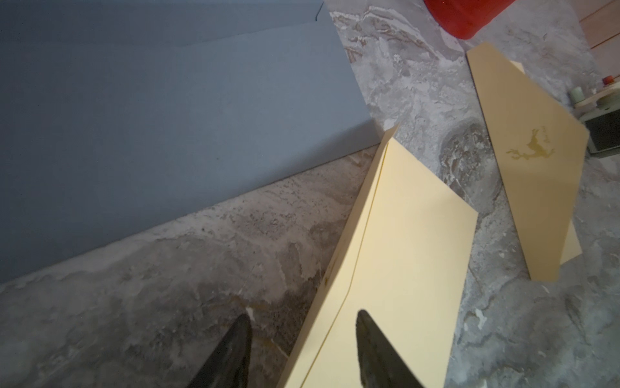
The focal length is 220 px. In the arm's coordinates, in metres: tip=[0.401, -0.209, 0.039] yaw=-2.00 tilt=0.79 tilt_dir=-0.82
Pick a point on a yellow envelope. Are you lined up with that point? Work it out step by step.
Yellow envelope: pixel (397, 270)
Spot straight below the gripper: (289, 310)
Offset right in the image ~ 0.076 m
Offset up in the image ~ 0.017 m
Image right, in the arm's axes = (cos(yaw), sin(yaw)) = (cos(-2.00), sin(-2.00)) = (-0.416, -0.909)
Image up, in the arm's axes = (-sin(yaw), cos(yaw)) = (0.909, -0.416)
Move = offset right * image right + offset up * image up = 0.076 * (-0.416, -0.909) + 0.017 * (0.909, -0.416) = (-0.016, -0.076) m
New position = tip + move = (0.401, -0.209) + (-0.016, -0.076) = (0.385, -0.285) m
Distance to move = sqrt((-0.016)**2 + (-0.076)**2) = 0.078 m
Lined up (within 0.02 m)? 0.078 >= 0.02, so no
